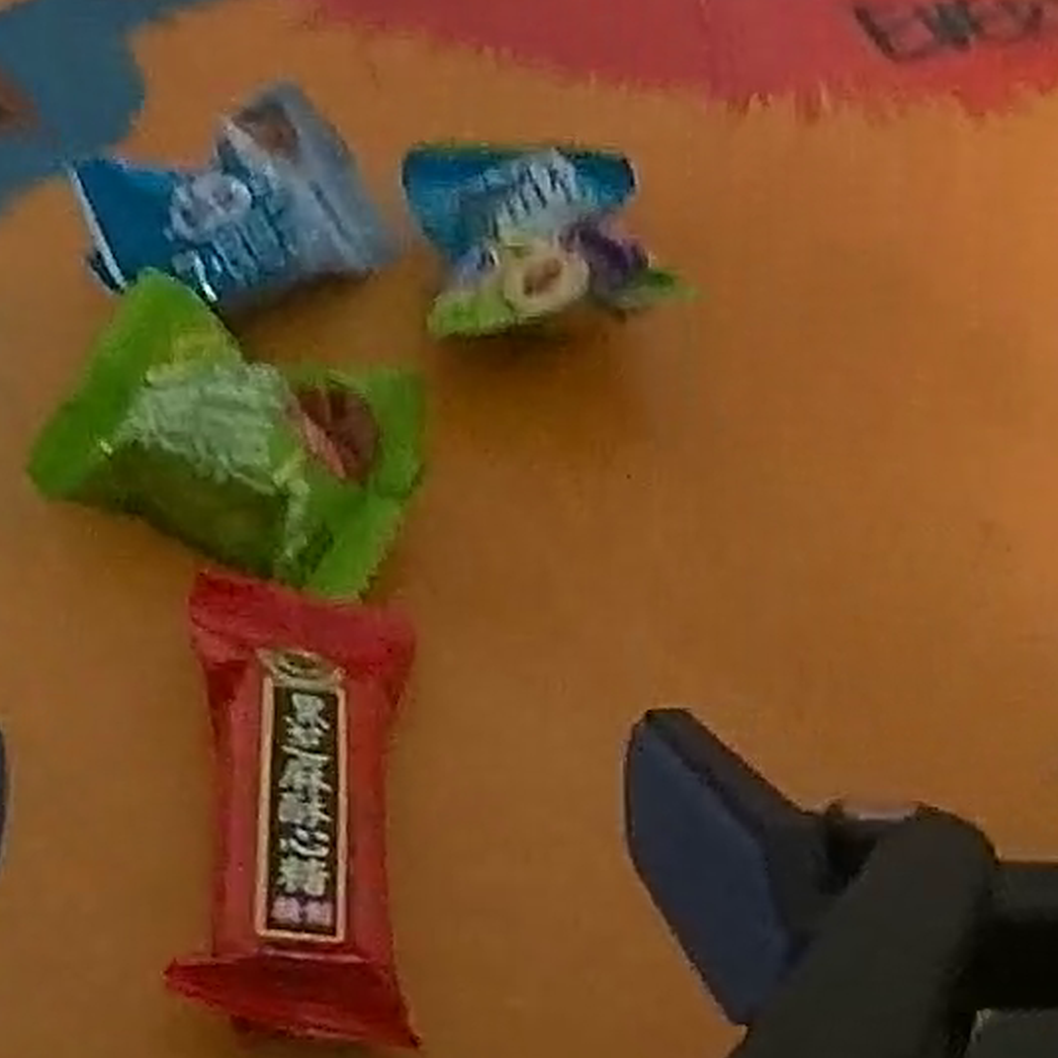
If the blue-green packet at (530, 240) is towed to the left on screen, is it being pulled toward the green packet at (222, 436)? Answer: yes
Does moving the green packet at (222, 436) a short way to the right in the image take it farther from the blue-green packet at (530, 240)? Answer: no
